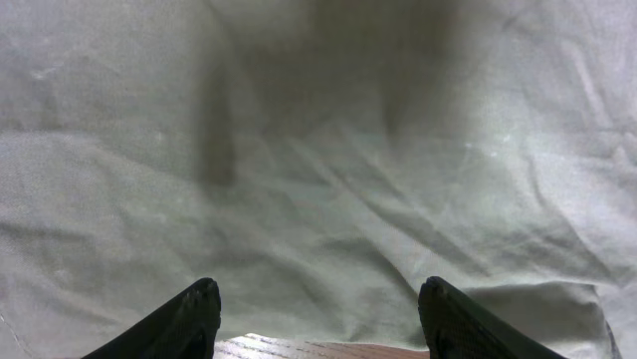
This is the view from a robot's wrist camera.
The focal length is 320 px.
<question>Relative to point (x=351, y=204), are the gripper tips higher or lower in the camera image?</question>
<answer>The gripper tips are lower in the camera image.</answer>
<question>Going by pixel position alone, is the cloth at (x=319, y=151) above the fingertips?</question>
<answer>Yes.</answer>
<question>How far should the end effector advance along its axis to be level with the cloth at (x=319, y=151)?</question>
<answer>6.0 centimeters along the approach axis.</answer>
